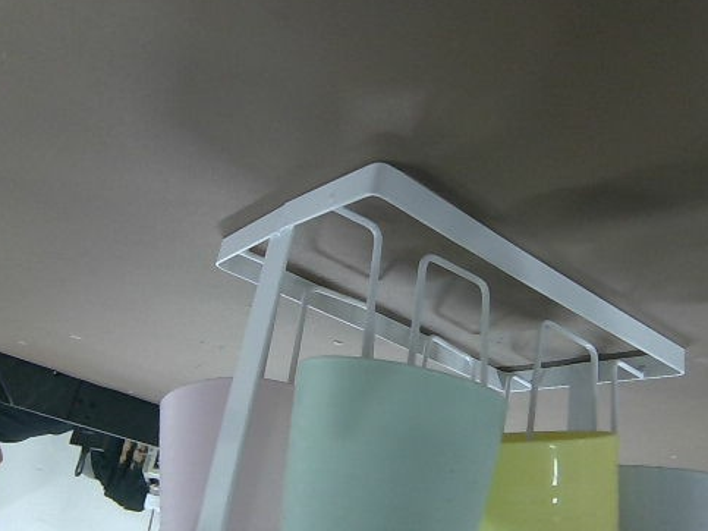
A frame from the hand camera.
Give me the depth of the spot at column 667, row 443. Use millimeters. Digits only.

570

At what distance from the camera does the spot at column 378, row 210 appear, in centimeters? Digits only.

29.7

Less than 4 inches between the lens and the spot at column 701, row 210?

No

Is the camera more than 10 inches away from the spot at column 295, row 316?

Yes

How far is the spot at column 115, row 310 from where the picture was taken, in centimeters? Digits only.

51.7

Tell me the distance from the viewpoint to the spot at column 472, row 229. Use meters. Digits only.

0.286

